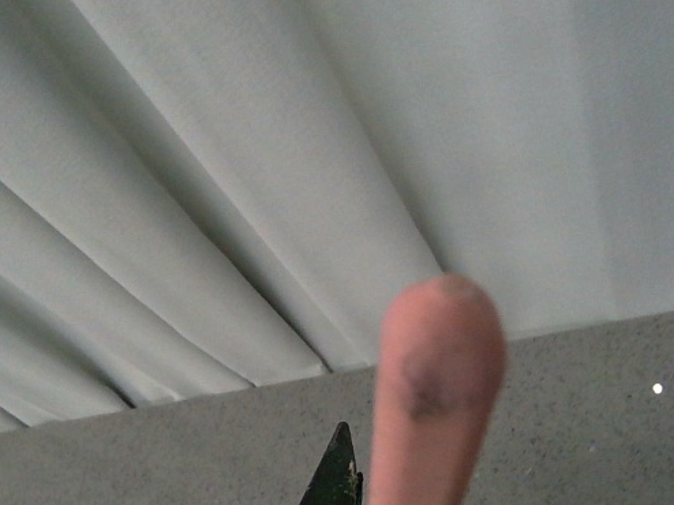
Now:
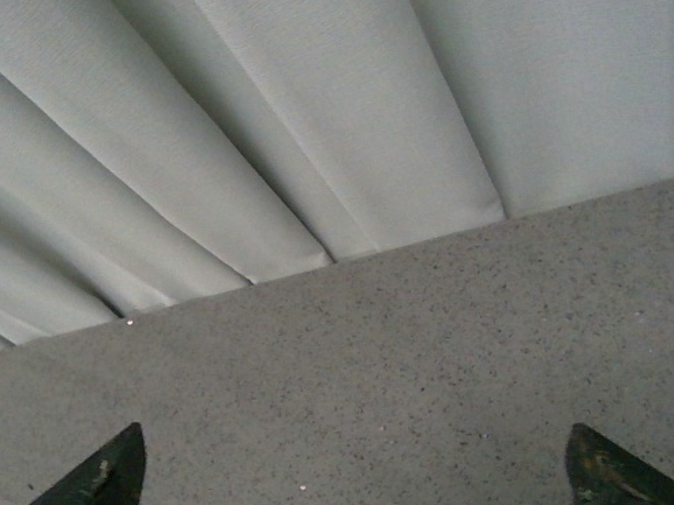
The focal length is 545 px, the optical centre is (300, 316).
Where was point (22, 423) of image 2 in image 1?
out of view
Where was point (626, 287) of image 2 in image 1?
[580, 417]
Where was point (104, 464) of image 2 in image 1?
on the gripper
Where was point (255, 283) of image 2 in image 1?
[258, 386]
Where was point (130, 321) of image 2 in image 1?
[140, 412]
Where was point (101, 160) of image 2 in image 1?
[129, 291]
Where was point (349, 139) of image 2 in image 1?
[343, 284]
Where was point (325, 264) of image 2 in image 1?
[321, 373]
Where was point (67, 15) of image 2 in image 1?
[112, 188]
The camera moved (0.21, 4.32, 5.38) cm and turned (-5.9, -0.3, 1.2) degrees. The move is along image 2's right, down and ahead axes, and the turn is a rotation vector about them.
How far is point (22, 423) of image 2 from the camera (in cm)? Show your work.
Match in image 1: out of view, so can't triangulate
Estimated depth ≈ 58.3 cm
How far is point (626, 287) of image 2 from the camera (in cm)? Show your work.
Match in image 1: (580, 417)
Lens distortion: small
With the camera's turn undone = (580, 417) rotated by (5.9, 0.3, -1.2) degrees = (581, 354)
Parallax in y = 354 − 287 = 67 px
Pixels from centre = 354 − 316 = 38 px
Depth = (focal length × move down − pixels from centre × move ahead) ÷ parallax = (545 × 4.32 − 38 × 5.38) ÷ 67 = (2354.4 − 204.44) ÷ 67 = 2149.96 ÷ 67 = 32.1 cm
